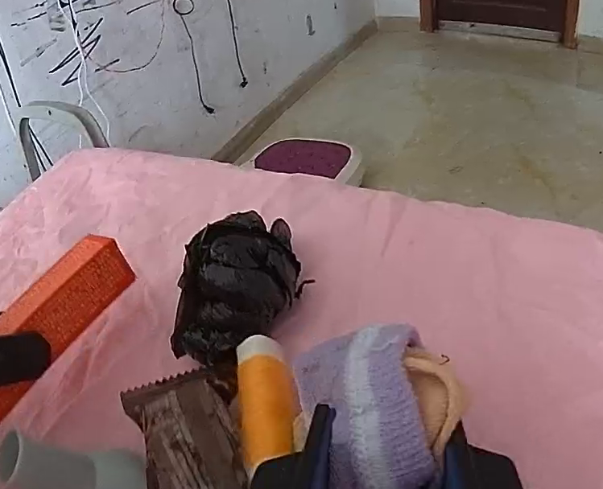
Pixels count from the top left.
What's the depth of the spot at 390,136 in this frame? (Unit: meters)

1.807 meters.

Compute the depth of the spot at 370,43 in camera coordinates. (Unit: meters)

2.612 meters.

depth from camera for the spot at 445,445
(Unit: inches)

3.6 inches.

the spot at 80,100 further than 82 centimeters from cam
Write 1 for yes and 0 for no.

1

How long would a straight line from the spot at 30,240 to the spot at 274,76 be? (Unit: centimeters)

182.3 centimeters.

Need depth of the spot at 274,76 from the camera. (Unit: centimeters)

198.6 centimeters.

